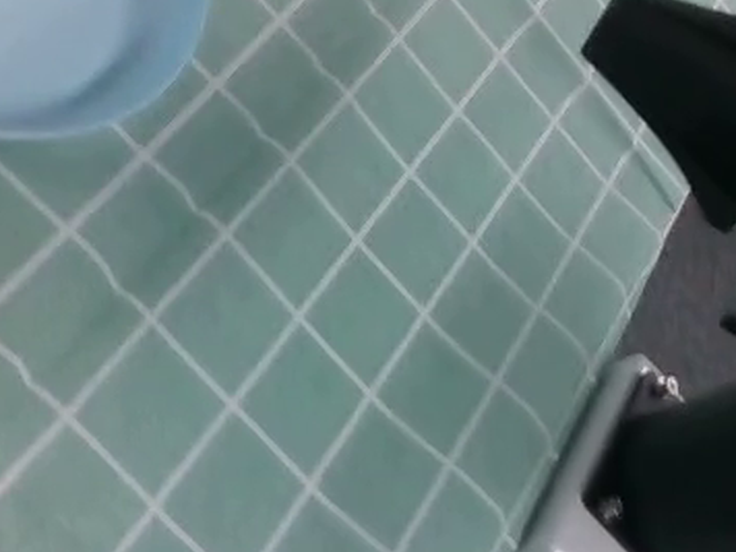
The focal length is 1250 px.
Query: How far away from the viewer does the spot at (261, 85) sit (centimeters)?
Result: 47.9 cm
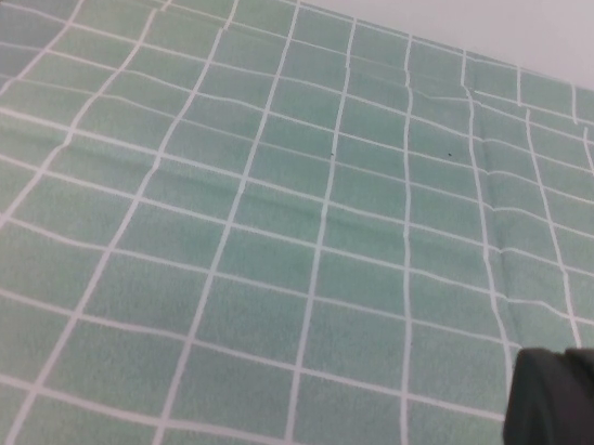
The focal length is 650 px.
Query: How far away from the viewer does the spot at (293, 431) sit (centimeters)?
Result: 25.2 cm
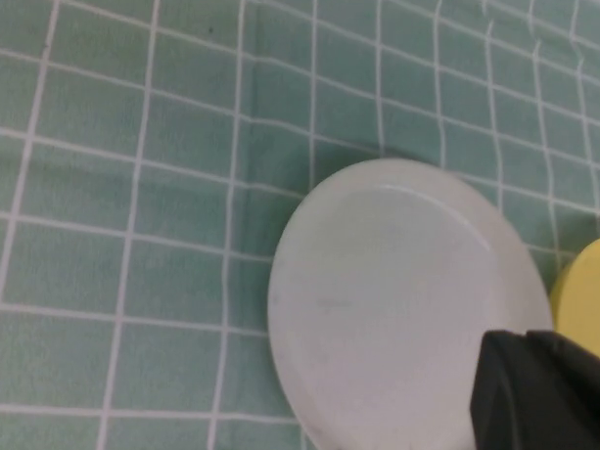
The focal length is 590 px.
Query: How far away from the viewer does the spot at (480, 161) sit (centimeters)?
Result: 39.7 cm
